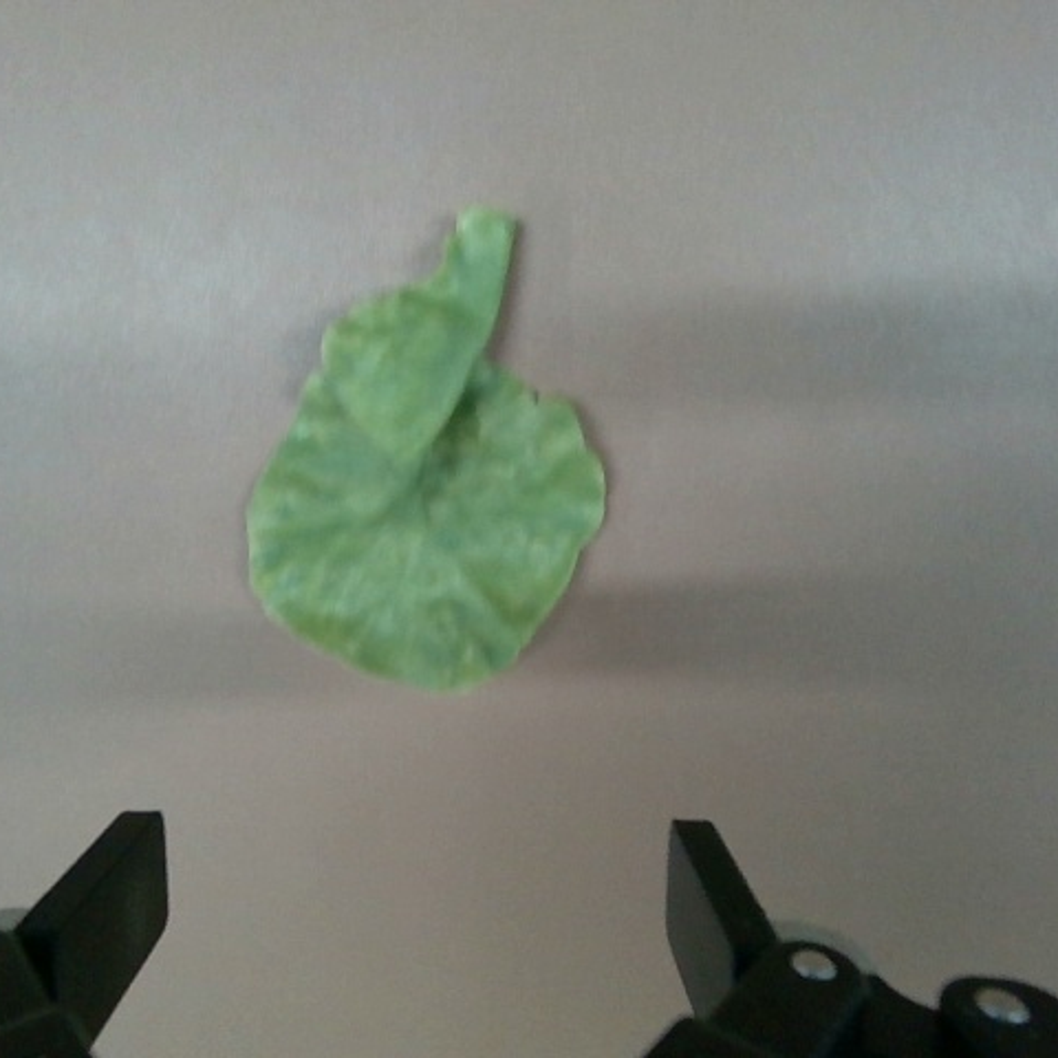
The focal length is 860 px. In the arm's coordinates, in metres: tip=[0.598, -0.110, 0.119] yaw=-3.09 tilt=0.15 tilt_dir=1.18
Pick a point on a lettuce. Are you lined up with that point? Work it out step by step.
Lettuce: at (424, 503)
Going straight down, the gripper lands at: (462, 652)
Offset right in the image ≈ -0.012 m
Offset up in the image ≈ 0.048 m
Image right, in the arm's axes = (cos(yaw), sin(yaw)) = (cos(-3.09), sin(-3.09)) = (-0.999, -0.052)
Image up, in the arm's axes = (-sin(yaw), cos(yaw)) = (0.052, -0.999)
Move = offset right * image right + offset up * image up = -0.012 * (-0.999, -0.052) + 0.048 * (0.052, -0.999) = (0.014, -0.047) m
New position = tip + move = (0.598, -0.110) + (0.014, -0.047) = (0.612, -0.157) m
Length of the move = sqrt(0.014^2 + (-0.047)^2) = 0.049 m
Lined up (within 0.02 m)? 0.049 >= 0.02, so no
